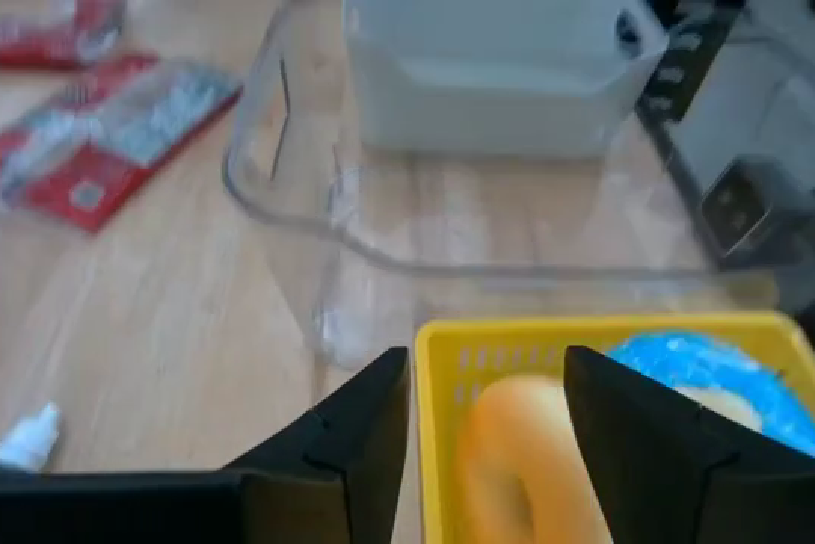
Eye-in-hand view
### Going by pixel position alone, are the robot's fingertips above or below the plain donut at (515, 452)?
Above

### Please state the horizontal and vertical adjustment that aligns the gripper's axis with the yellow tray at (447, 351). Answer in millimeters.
Left 8 millimeters and down 37 millimeters

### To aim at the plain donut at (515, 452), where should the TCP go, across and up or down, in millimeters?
Right 15 millimeters and down 55 millimeters

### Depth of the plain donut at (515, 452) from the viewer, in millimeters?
Roughly 162 millimeters

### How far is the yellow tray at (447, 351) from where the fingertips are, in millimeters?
Roughly 82 millimeters

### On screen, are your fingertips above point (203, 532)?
Yes

